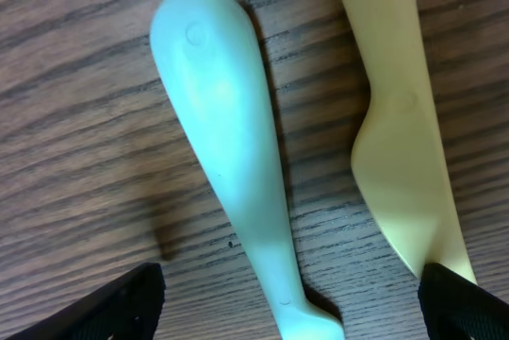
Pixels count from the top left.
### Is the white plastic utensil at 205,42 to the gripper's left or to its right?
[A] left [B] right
[A]

